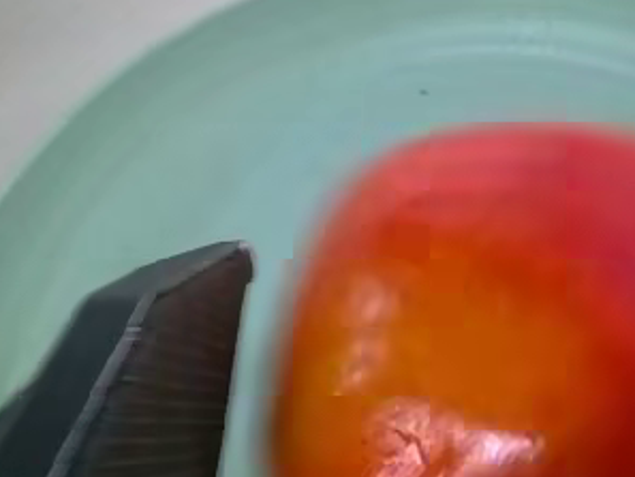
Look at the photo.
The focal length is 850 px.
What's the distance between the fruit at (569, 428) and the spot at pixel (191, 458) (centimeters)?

I'd say 3.4 centimeters.

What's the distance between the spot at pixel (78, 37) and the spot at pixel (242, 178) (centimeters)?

I'd say 8.2 centimeters.

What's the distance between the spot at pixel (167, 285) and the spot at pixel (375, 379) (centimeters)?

I'd say 2.1 centimeters.

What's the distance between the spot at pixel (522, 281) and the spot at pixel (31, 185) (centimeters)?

I'd say 12.9 centimeters.

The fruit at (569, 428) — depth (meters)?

The camera is 0.072 meters from the fruit at (569, 428).

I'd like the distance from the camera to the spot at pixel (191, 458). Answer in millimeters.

Approximately 79 millimeters.

